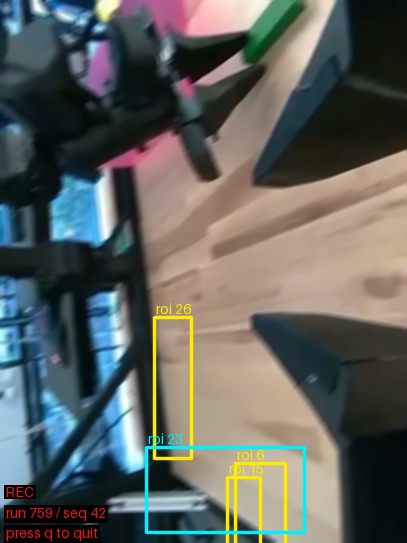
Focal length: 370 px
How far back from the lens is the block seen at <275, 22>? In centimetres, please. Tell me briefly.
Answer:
Around 32.4 centimetres.
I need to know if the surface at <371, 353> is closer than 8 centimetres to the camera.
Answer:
yes
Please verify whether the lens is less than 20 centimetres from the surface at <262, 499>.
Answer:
no
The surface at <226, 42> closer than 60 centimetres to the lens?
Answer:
yes
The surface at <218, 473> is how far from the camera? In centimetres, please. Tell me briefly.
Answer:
Roughly 47.9 centimetres.
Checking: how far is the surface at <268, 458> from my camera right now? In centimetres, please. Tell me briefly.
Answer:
38.8 centimetres or so.
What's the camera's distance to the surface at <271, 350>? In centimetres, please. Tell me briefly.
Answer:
Estimated at 9.0 centimetres.
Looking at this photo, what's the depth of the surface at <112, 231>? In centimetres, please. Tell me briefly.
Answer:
Somewhere near 68.5 centimetres.
